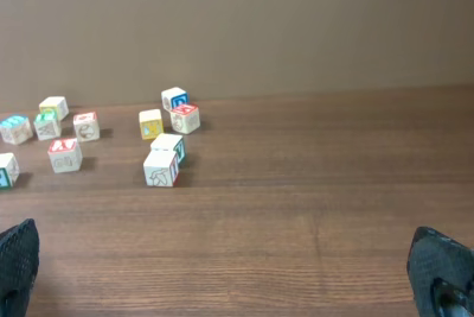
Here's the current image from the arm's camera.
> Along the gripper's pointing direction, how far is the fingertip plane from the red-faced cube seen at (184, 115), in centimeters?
40.1 centimeters
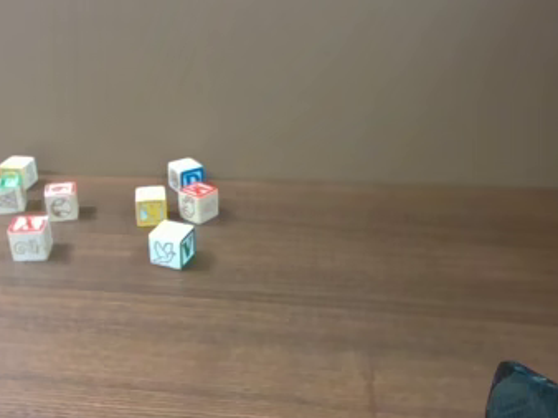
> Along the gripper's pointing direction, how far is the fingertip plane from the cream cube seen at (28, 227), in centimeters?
34.4 centimeters
